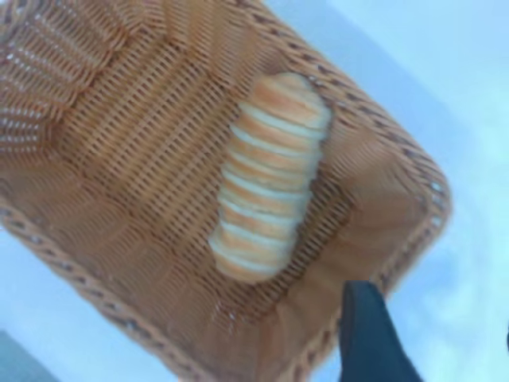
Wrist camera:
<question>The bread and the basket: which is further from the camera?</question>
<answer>the basket</answer>
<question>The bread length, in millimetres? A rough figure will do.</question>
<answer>146 mm</answer>
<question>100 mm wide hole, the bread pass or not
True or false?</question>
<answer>true</answer>
